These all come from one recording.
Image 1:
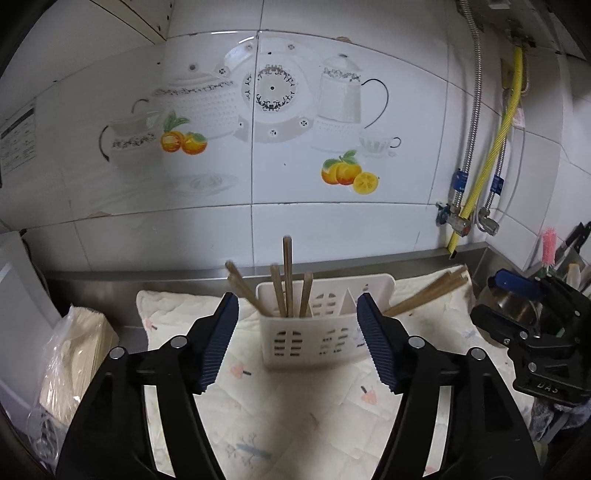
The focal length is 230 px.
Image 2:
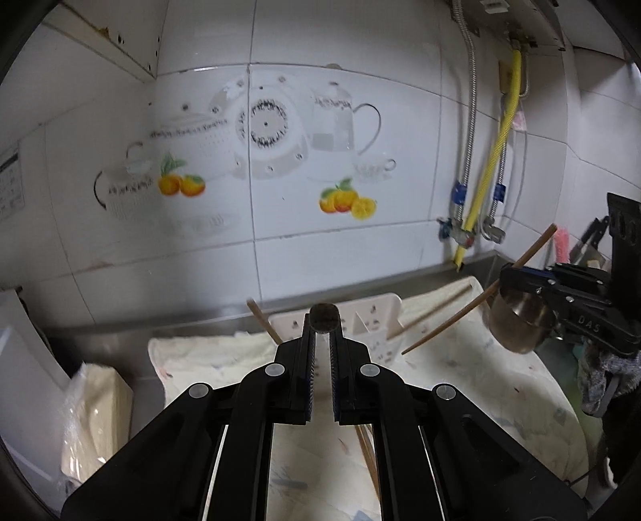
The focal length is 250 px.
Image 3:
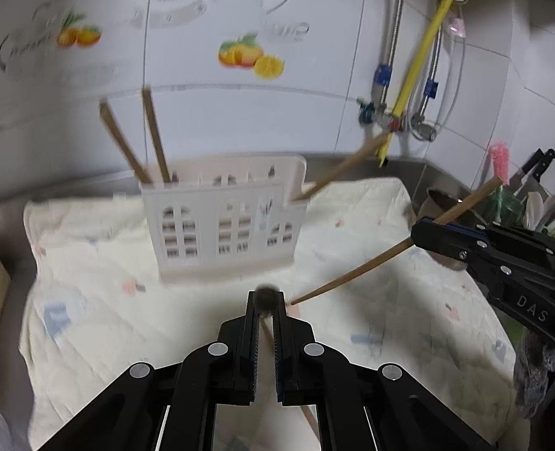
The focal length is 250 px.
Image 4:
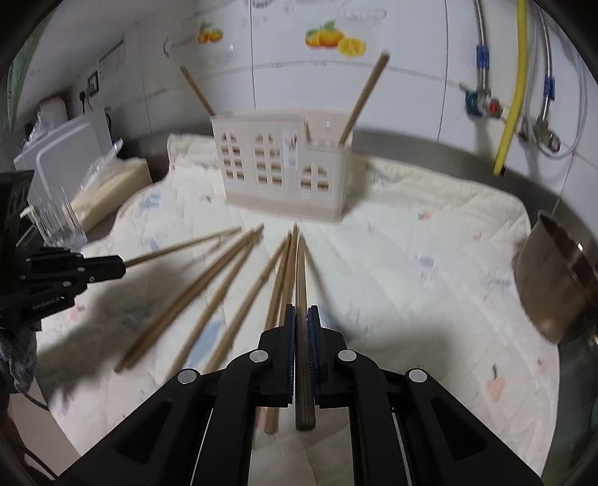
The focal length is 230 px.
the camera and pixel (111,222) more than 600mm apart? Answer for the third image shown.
No.
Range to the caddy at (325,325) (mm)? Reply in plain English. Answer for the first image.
Estimated at 262mm.
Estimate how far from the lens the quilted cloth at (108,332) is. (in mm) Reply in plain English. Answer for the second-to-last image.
Approximately 225mm.
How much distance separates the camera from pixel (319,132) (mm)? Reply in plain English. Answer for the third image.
About 426mm from the camera.
